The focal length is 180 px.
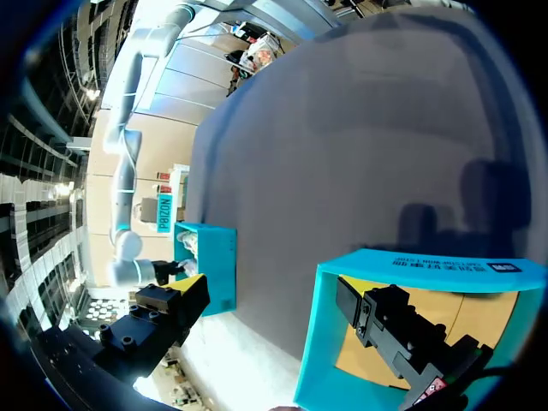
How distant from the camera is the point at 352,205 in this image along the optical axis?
314 mm

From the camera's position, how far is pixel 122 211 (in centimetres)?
53.6

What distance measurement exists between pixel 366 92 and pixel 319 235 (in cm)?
32.7

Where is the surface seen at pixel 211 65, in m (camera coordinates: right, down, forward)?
(-0.957, -2.253, 2.032)

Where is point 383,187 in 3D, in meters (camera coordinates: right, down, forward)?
(0.192, -0.040, 0.271)

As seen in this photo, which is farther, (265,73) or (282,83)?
(265,73)

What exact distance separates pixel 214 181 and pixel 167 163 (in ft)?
5.642

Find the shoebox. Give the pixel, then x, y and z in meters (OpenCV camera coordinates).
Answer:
(214, 256), at (-0.182, 0.146, 0.537)

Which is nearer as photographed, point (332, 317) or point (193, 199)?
point (332, 317)

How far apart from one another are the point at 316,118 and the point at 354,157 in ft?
0.475

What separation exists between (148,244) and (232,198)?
7.365 ft

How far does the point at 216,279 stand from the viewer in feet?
1.761

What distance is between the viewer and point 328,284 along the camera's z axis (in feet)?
0.685

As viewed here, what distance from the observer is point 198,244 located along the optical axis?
1.639 feet

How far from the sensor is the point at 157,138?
1801mm

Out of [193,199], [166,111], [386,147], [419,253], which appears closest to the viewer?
[419,253]

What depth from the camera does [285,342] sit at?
40.1 cm

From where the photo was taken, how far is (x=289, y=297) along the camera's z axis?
0.408 meters
